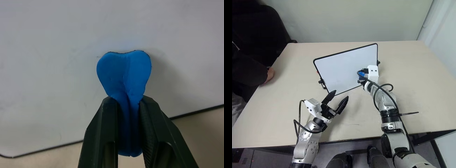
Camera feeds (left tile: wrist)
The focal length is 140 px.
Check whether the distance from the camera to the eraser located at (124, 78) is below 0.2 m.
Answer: yes
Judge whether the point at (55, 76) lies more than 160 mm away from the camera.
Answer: no
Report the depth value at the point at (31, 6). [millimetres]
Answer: 81 mm
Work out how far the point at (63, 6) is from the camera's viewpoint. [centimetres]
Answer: 8.1 cm
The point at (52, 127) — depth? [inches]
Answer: 5.8 in
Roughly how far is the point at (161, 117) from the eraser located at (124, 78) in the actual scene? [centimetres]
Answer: 3.1 cm
